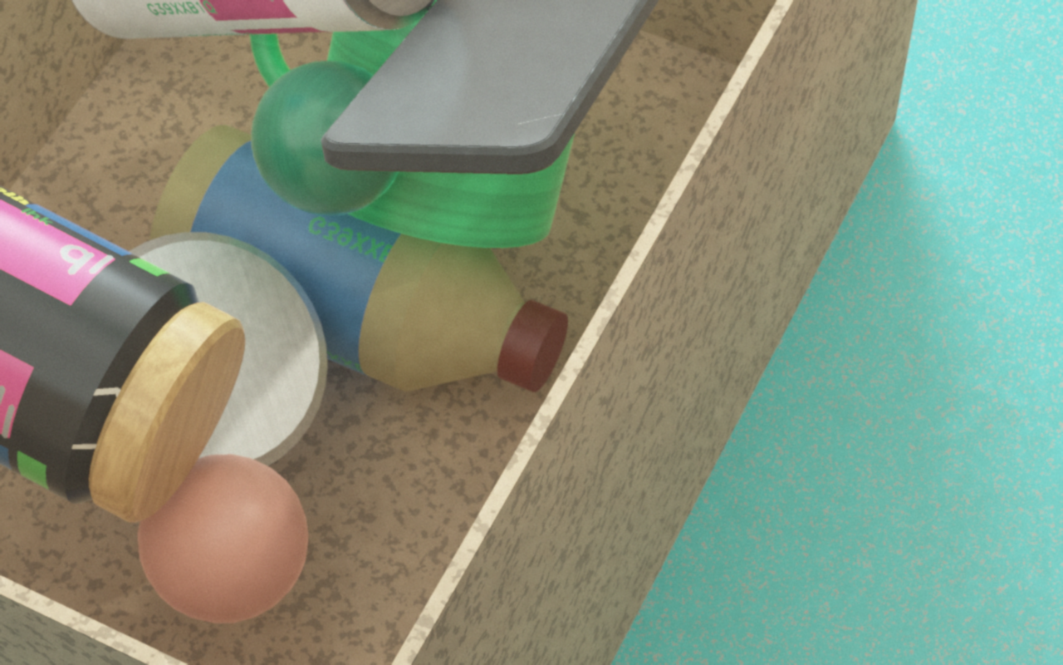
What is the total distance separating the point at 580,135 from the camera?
878 mm

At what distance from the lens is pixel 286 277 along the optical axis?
2.477ft

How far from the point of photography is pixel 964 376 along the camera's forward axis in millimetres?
817

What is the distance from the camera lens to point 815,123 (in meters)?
0.728

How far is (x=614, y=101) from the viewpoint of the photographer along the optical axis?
0.887 m

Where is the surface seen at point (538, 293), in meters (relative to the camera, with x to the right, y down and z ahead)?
(0.003, -0.014, 0.837)

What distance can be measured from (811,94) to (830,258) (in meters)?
0.152

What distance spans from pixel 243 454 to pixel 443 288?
91 millimetres

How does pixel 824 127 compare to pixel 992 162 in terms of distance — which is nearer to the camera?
pixel 824 127

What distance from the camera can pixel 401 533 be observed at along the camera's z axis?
783 millimetres

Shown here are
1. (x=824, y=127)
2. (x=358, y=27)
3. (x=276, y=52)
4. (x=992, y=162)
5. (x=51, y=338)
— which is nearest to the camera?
(x=51, y=338)

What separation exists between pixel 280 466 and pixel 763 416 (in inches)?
6.90

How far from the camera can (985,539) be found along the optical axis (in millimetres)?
780

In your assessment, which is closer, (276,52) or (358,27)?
(358,27)

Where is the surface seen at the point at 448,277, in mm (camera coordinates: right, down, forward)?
(-29, -19, 770)

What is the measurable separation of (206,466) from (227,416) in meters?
0.038

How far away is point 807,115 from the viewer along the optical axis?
71.1cm
